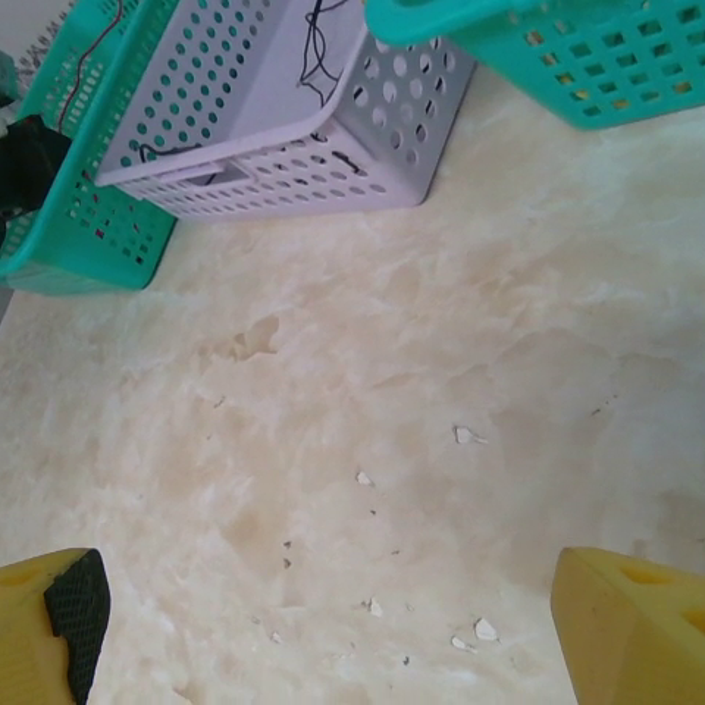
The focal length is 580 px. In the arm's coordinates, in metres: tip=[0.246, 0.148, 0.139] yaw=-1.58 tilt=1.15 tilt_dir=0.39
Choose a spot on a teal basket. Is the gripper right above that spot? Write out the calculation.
Teal basket: at (605, 62)
Spot straight below the gripper: (600, 637)
Gap right in the picture: about 0.062 m
Gap up in the picture: about 0.171 m
Picture right, in the arm's axes = (cos(yaw), sin(yaw)) = (cos(-1.58), sin(-1.58)) = (-0.009, -1.000)
Picture up, in the arm's axes = (-sin(yaw), cos(yaw)) = (1.000, -0.009)
Move = gap right * picture right + gap up * picture up = 0.062 * (-0.009, -1.000) + 0.171 * (1.000, -0.009) = (0.170, -0.064) m
Target = tip + move = (0.246, 0.148) + (0.170, -0.064) = (0.416, 0.084) m
Distance to move = sqrt(0.170^2 + (-0.064)^2) = 0.182 m
Lined up (within 0.02 m)? 0.182 >= 0.02, so no
